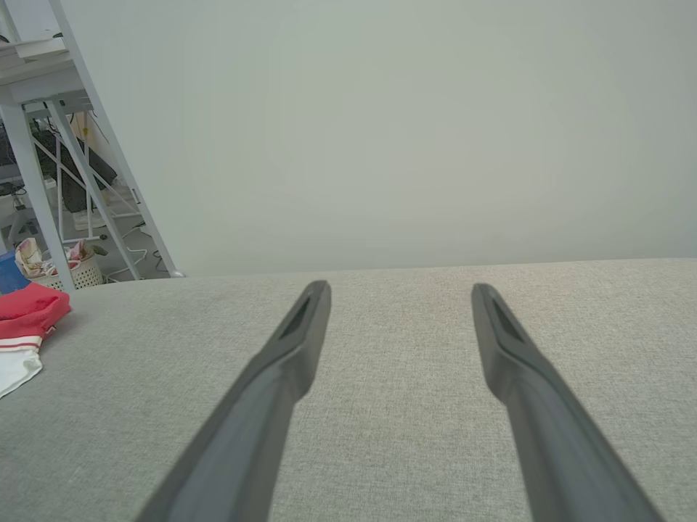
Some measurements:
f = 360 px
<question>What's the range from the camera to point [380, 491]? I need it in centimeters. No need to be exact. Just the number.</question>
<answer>22</answer>
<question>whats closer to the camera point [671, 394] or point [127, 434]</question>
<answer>point [671, 394]</answer>
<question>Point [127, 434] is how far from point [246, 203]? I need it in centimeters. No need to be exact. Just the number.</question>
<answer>53</answer>
